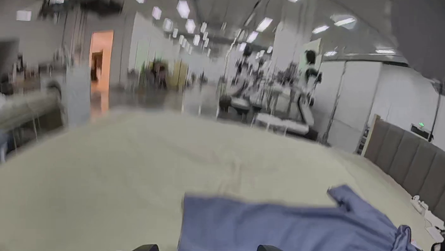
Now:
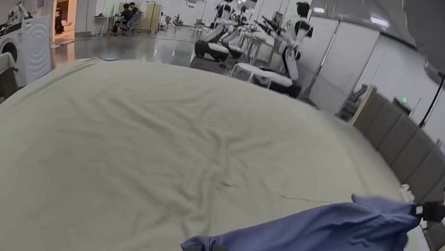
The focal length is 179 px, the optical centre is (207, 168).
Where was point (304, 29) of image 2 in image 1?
[313, 75]
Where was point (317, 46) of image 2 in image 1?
[329, 90]
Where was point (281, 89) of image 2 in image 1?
[297, 135]
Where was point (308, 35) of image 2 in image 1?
[318, 81]
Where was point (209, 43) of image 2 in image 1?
[232, 97]
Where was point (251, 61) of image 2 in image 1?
[271, 113]
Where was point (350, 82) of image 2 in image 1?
[363, 118]
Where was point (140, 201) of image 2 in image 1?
[178, 191]
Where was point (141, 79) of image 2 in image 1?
[176, 127]
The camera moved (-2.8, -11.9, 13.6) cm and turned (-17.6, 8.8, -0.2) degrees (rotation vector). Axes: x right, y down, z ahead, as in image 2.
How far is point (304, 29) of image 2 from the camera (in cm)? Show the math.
In image 1: (313, 75)
Lens distortion: too large to triangulate
Depth: about 164.3 cm
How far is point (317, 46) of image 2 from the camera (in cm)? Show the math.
In image 1: (329, 90)
Lens distortion: too large to triangulate
Depth: about 262.8 cm
